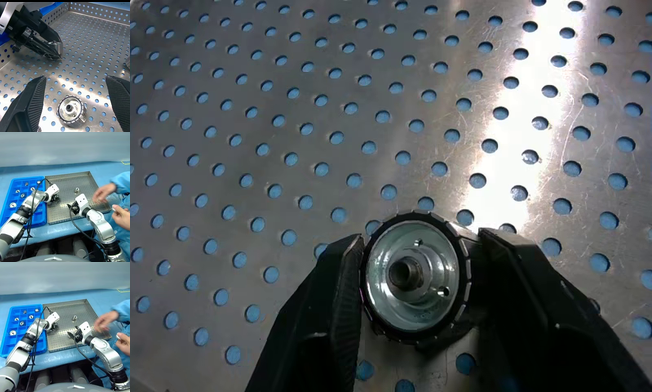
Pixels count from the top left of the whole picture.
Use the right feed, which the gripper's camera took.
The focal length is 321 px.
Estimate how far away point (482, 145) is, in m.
0.12
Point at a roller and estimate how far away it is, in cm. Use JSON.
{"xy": [413, 281], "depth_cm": 9.2}
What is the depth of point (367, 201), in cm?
12.2
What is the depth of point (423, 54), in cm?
14.0
